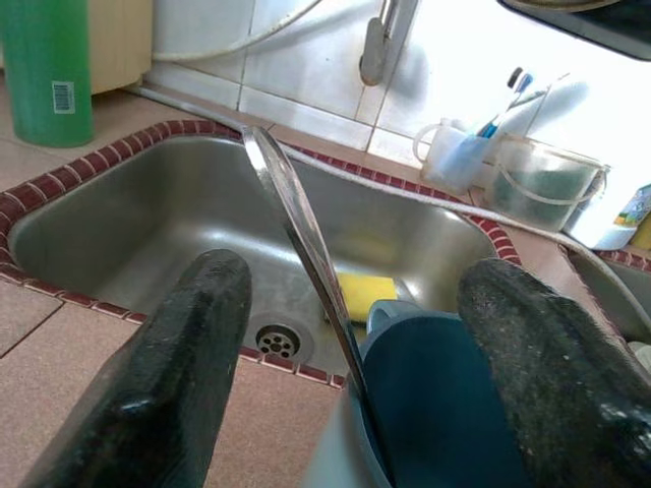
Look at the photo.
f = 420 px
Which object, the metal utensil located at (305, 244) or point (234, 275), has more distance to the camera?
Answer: Looks like point (234, 275).
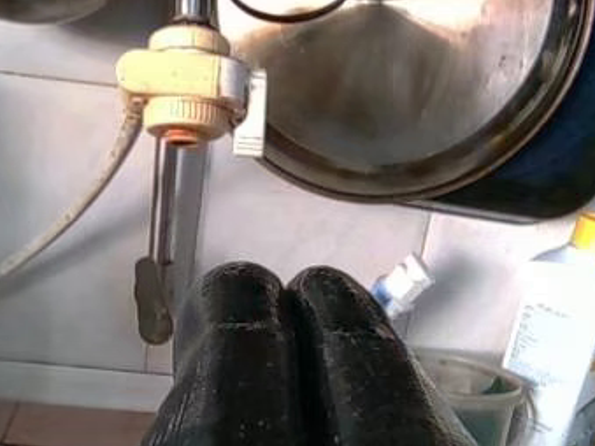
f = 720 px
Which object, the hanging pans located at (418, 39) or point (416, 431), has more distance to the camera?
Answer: Looks like the hanging pans located at (418, 39).
